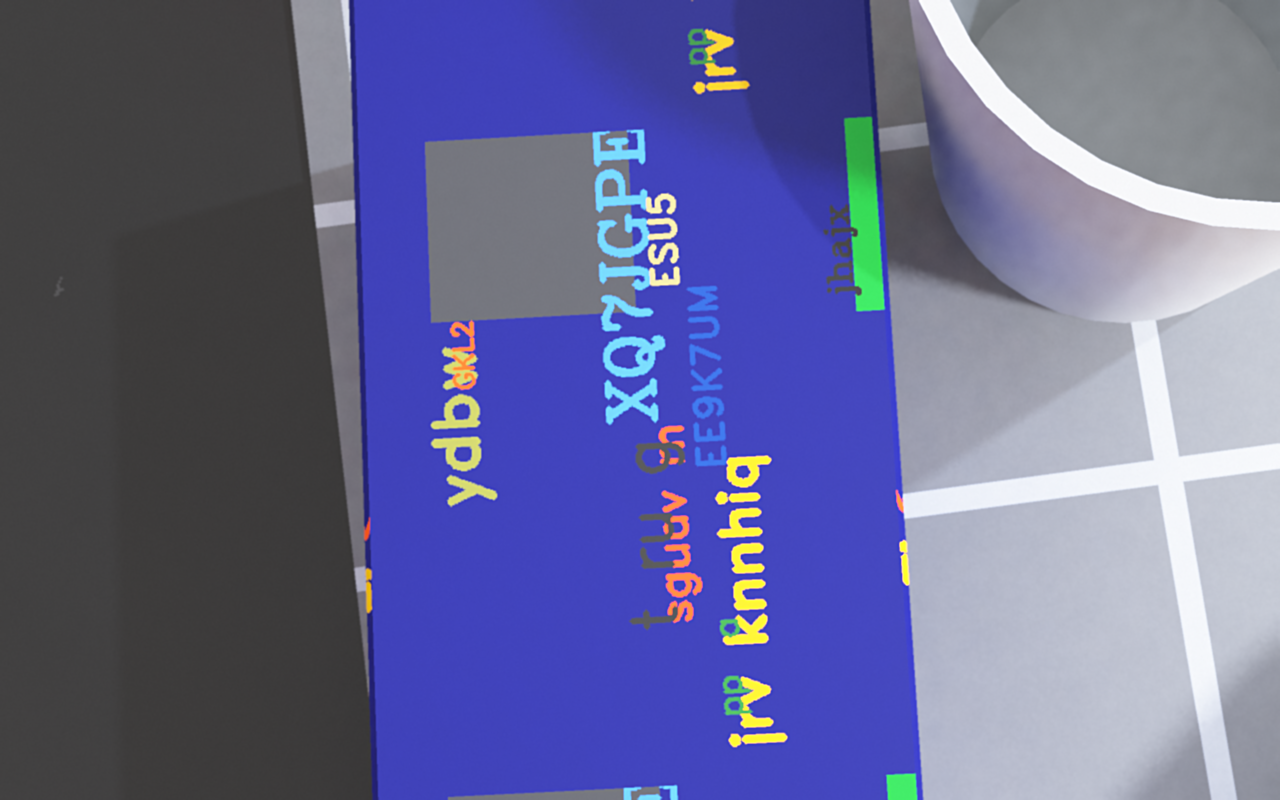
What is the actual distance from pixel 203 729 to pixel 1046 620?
126mm

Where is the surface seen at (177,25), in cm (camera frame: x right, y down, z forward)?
(-7.2, -5.8, 40.8)

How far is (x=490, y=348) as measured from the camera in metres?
0.316

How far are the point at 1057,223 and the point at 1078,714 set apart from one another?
3.66 inches

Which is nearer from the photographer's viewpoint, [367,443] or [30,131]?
[367,443]

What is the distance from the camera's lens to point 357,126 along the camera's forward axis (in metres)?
0.322

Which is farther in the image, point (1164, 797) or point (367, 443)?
point (1164, 797)

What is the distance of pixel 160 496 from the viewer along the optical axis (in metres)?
0.395

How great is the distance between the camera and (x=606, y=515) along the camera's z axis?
31.2 centimetres

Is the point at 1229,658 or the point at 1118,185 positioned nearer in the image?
the point at 1118,185

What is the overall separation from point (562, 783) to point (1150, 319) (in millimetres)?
132

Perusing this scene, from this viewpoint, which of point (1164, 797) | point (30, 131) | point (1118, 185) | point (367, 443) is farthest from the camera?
point (30, 131)

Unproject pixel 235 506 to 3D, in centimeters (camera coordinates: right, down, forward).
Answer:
(-6.1, 1.6, 39.4)

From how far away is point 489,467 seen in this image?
314 millimetres

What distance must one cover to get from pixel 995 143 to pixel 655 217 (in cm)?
4.3

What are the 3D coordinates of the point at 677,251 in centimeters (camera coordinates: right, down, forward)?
(0.5, -1.8, 31.7)

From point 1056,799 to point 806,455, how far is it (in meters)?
0.094

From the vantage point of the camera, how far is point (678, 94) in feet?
1.053

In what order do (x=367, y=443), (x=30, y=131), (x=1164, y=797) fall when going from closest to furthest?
(x=367, y=443), (x=1164, y=797), (x=30, y=131)

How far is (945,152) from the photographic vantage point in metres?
0.349

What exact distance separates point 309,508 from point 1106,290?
0.123 m

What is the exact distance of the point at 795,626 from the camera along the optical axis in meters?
0.309

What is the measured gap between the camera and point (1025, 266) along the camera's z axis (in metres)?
0.366
